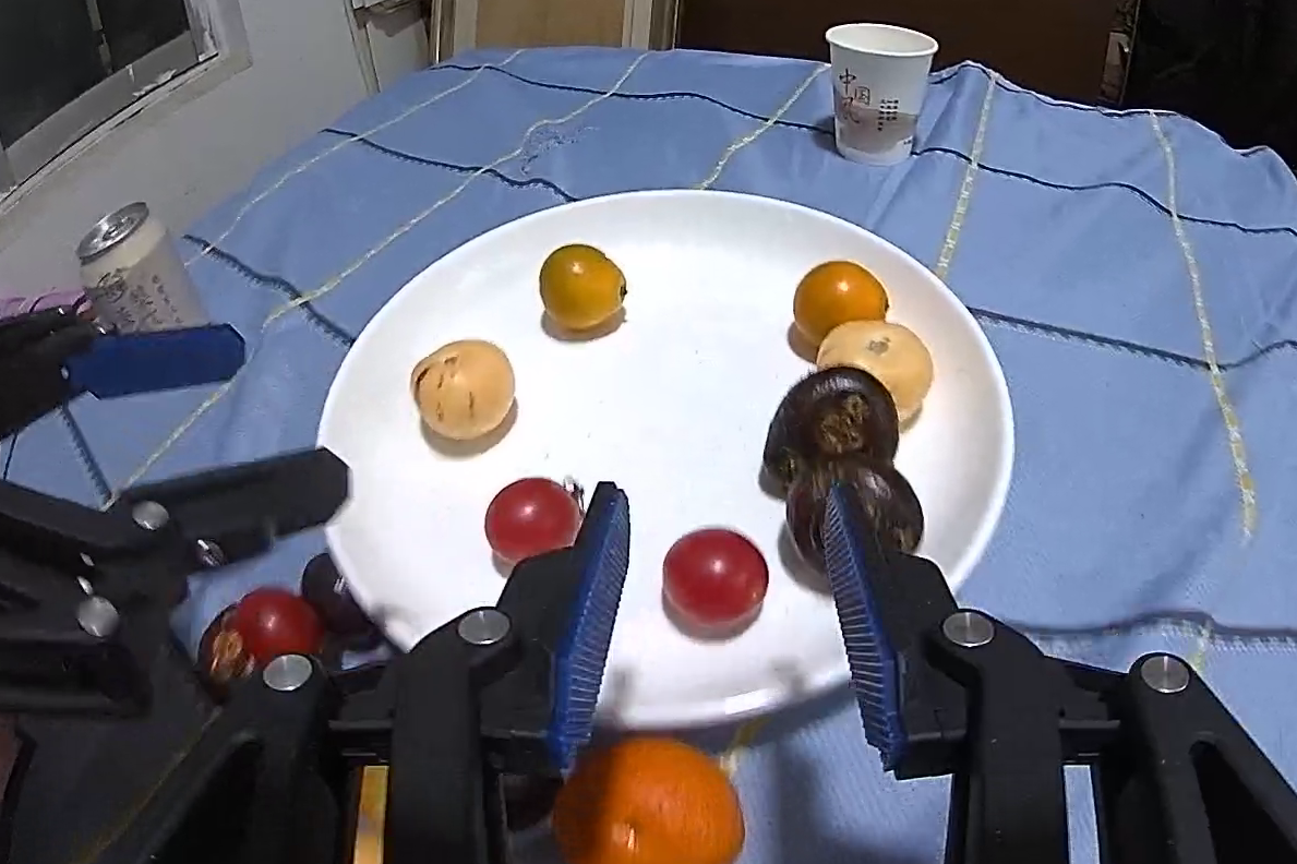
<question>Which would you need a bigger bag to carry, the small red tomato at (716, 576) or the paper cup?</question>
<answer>the paper cup</answer>
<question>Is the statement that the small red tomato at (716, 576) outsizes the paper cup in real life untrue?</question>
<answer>yes</answer>
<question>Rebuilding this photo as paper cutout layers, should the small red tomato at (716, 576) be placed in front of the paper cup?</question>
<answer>yes</answer>
